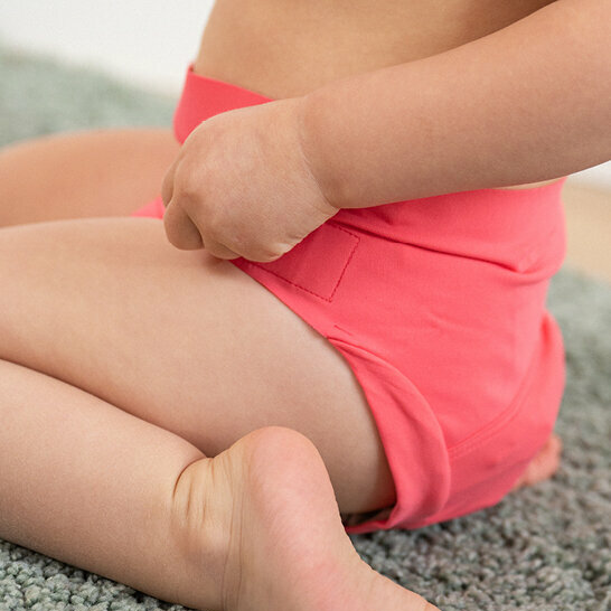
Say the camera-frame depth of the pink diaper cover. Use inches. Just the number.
22.2
